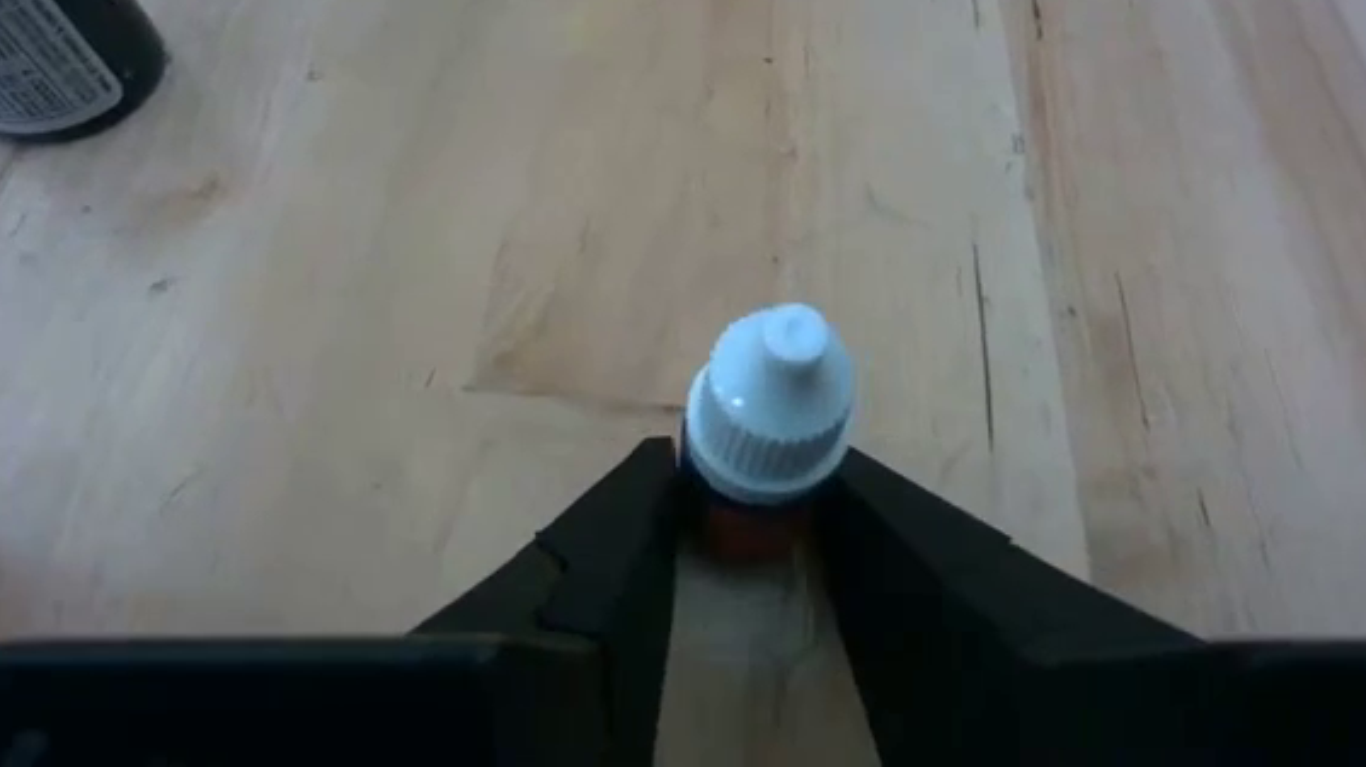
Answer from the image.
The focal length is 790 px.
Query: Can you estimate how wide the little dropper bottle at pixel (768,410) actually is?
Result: About 18 millimetres.
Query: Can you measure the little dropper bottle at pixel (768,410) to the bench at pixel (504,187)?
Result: About 76 millimetres apart.
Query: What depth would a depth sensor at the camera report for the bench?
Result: Depth: 135 millimetres.
